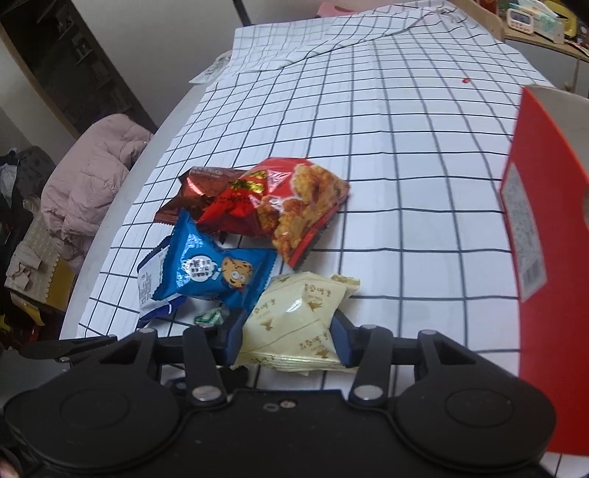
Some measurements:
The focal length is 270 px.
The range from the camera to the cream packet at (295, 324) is 127 millimeters.
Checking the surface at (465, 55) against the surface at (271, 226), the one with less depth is the surface at (271, 226).
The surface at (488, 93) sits 264 millimeters from the camera.
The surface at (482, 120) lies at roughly 242 millimeters from the camera.
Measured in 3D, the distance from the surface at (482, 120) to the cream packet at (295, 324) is 319 millimeters.
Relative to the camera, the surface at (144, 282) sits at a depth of 247 millimeters.
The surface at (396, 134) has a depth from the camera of 269 millimeters.
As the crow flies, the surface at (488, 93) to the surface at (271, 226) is 370 millimeters.
